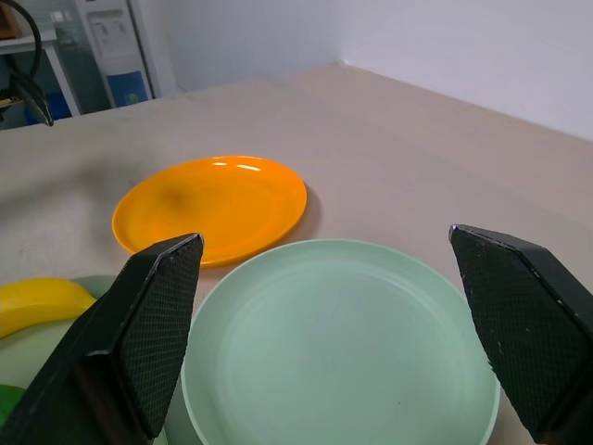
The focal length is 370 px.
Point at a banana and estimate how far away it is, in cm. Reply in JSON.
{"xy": [38, 300], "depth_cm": 26.6}
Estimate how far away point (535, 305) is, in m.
0.068
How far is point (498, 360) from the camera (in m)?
0.079
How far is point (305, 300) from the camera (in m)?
0.283
